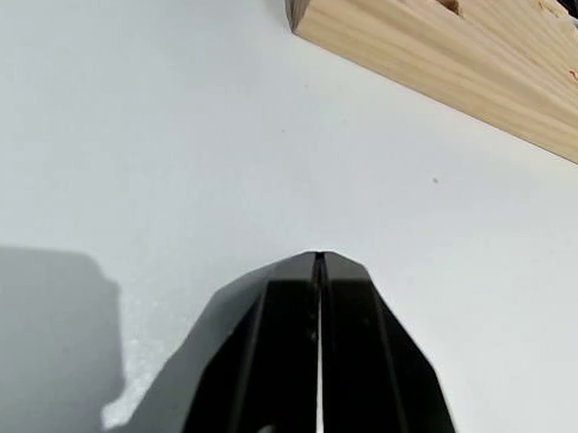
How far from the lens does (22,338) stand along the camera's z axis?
0.233ft

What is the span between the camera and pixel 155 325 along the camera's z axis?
0.082 meters

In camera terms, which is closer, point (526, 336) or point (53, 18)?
point (53, 18)

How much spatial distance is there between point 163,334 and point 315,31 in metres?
0.123

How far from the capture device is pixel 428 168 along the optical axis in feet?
0.496

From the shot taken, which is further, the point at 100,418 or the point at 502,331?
the point at 502,331

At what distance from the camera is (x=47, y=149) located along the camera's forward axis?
0.282 ft

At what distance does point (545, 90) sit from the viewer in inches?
6.92

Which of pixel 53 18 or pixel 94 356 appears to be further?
pixel 53 18

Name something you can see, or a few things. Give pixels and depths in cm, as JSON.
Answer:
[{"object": "board", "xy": [463, 39], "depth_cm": 15.2}]

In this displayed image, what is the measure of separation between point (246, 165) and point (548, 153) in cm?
20.9

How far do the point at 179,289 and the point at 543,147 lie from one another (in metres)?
0.233

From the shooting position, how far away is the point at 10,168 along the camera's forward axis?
8.1 cm

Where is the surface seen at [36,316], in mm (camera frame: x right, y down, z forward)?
(-49, 20, 74)

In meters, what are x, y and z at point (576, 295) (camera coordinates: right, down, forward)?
(0.137, 0.037, 0.160)

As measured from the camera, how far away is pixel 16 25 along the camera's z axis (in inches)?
3.80

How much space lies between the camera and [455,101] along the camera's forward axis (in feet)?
0.581

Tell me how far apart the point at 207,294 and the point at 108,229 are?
0.026m
